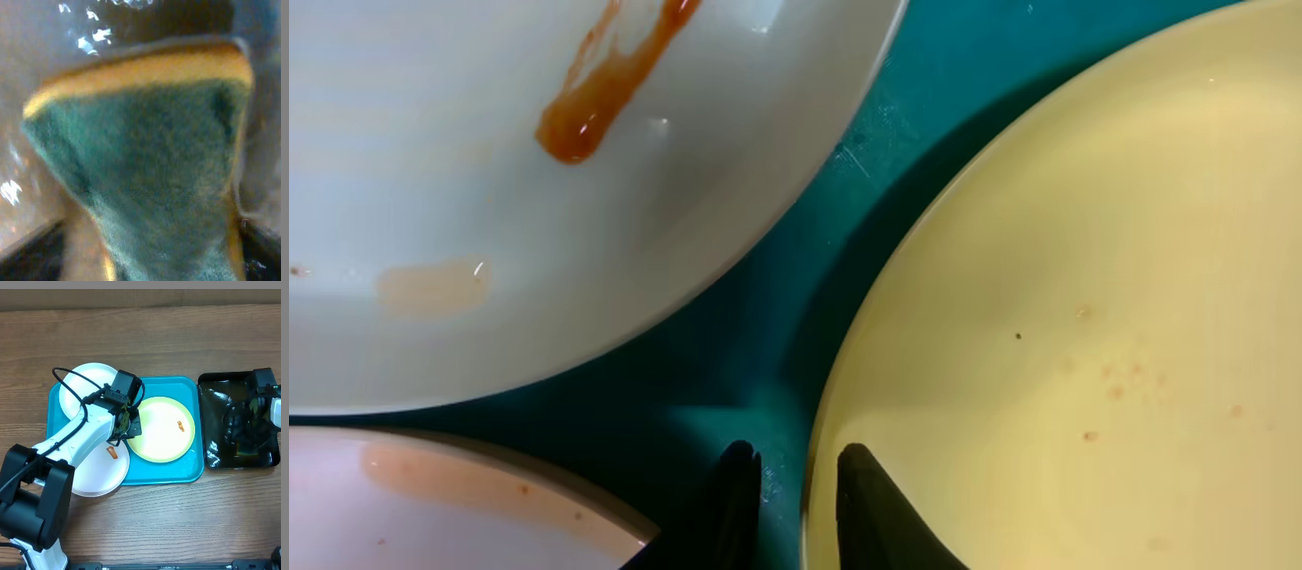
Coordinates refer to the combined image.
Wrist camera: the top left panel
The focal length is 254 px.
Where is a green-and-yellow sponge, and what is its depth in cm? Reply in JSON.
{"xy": [138, 156], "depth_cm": 8.2}
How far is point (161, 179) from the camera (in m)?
0.085
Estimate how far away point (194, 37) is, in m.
0.071
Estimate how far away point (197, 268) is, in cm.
9.7
